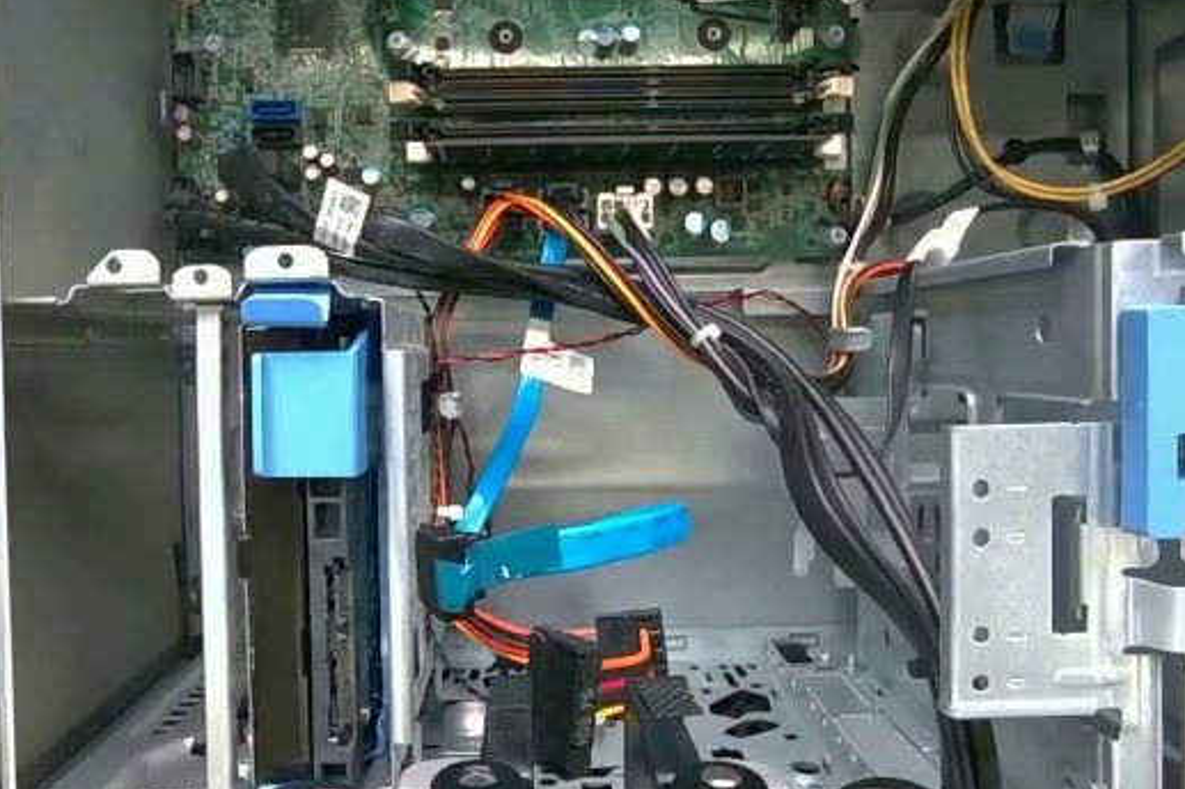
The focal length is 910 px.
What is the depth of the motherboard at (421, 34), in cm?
32.7
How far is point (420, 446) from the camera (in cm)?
23.5
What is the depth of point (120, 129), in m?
0.277
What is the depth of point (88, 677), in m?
0.250
